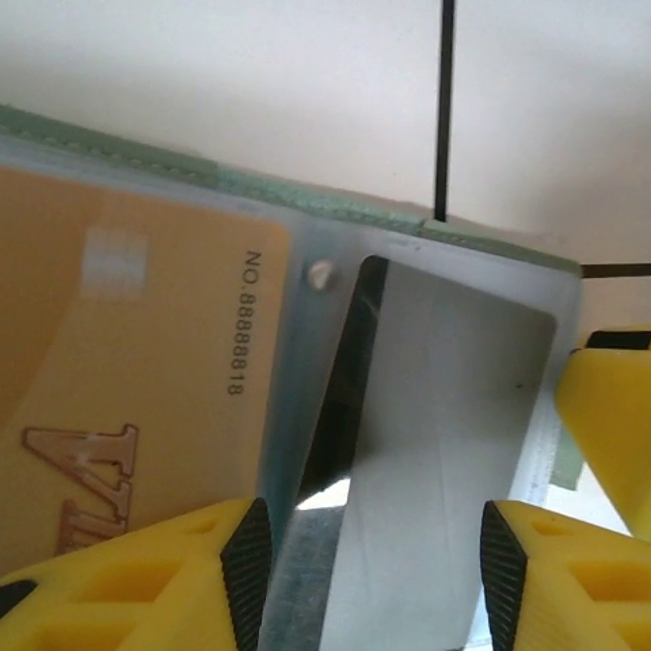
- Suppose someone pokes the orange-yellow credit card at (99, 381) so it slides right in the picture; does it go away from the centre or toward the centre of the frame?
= toward the centre
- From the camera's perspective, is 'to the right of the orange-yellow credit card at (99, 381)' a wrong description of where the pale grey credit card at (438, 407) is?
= no
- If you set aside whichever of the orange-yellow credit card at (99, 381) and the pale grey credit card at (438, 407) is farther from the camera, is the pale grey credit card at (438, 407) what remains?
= no
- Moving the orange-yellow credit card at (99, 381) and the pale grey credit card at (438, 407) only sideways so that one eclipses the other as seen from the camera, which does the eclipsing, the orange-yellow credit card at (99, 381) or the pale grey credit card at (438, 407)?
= the orange-yellow credit card
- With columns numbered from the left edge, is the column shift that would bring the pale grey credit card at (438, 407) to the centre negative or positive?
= negative
